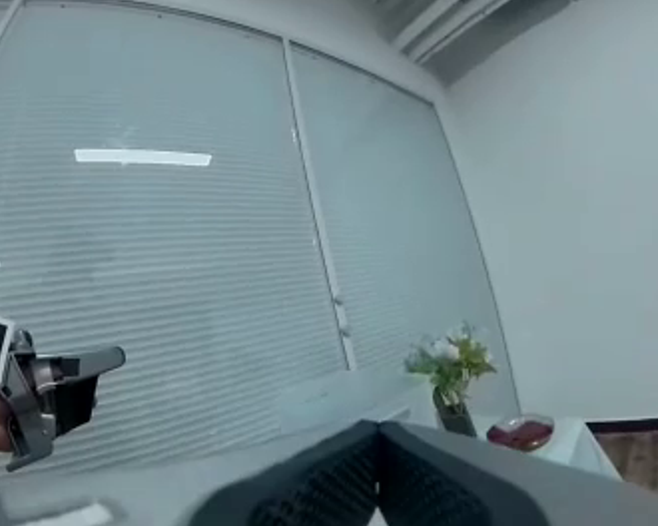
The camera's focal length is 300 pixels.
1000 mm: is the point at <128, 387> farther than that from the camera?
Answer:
no
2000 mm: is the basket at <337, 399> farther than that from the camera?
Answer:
no
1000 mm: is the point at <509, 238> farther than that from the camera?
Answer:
yes
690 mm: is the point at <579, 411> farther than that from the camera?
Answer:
yes
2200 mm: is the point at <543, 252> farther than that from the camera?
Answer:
no
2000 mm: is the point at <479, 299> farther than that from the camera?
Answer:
no
